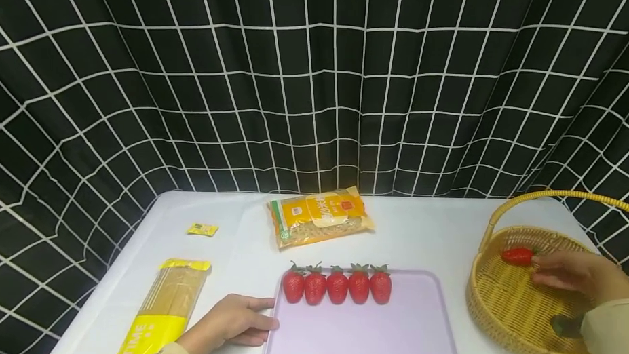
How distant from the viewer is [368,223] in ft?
2.297

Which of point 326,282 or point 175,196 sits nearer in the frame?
point 326,282

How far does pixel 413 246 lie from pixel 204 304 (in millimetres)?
414

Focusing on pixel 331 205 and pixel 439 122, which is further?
pixel 331 205

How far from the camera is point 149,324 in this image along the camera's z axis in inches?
21.24

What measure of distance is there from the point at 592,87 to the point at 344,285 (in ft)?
2.046

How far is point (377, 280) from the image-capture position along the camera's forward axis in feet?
1.891

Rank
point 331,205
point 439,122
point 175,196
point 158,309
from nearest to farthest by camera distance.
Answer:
point 158,309 < point 439,122 < point 331,205 < point 175,196

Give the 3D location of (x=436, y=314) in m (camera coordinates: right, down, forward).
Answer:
(0.212, 0.266, 0.535)

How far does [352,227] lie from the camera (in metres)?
0.695

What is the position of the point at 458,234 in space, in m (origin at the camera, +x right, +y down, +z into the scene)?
(0.315, 0.141, 0.674)

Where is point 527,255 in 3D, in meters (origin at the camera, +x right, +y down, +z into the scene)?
(0.424, 0.174, 0.599)

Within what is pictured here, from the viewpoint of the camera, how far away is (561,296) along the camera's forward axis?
1.775 ft

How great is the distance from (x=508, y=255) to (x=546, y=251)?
0.236 feet

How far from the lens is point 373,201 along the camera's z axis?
766mm

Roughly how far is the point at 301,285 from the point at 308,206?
0.665 ft

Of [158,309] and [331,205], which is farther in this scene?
[331,205]

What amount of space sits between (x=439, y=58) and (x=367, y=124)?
0.186 m

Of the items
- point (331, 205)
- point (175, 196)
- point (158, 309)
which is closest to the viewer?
point (158, 309)

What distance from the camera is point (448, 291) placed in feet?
1.860

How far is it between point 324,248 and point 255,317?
0.209 meters

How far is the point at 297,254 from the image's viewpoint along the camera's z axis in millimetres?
653

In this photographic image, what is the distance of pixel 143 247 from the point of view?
0.701 meters
